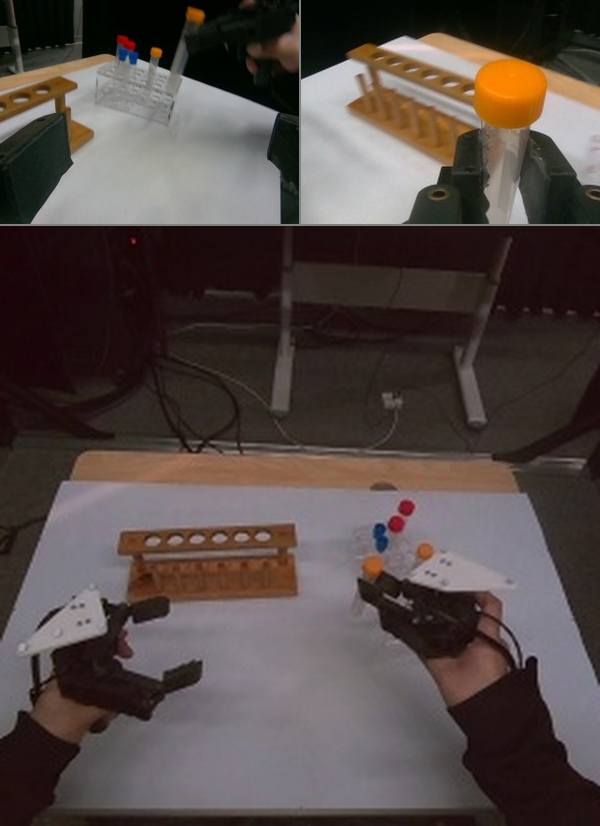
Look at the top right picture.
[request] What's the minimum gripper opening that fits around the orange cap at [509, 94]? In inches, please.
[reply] 0.7
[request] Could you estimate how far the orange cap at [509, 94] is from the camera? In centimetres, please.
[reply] 6.0
